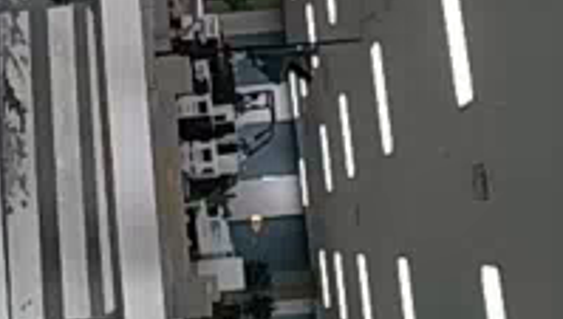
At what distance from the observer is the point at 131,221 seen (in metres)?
1.433

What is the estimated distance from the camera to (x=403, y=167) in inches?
257.65

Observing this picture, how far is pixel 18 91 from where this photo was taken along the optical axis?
2.825 meters

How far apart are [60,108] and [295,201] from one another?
8.220 metres

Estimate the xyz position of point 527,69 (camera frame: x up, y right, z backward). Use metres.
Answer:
(0.519, 1.396, -3.709)

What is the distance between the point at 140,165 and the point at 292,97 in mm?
9788

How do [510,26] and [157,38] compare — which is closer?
[510,26]

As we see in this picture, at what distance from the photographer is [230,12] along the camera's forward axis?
11.244 m

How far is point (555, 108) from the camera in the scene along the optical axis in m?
3.416

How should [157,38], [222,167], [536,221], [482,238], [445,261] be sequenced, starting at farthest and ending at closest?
[222,167]
[157,38]
[445,261]
[482,238]
[536,221]

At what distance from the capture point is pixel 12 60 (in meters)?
2.778

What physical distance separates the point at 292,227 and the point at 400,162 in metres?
5.229

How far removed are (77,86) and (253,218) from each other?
7.800 meters

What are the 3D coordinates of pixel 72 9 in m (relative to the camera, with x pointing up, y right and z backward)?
(1.002, -1.398, -3.973)

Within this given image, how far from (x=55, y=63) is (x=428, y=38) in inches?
126.69

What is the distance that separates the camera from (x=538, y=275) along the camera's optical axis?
12.382 ft

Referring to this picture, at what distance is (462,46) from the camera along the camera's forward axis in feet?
15.108

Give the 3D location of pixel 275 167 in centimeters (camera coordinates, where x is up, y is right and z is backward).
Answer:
(-16.0, -13.9, -1151.3)

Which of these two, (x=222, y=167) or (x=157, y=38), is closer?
(x=157, y=38)

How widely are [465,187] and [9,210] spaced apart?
345.0 centimetres

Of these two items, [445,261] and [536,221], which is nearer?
[536,221]

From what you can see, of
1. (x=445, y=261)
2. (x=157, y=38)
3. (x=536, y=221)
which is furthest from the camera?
(x=157, y=38)

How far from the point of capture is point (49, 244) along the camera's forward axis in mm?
3047
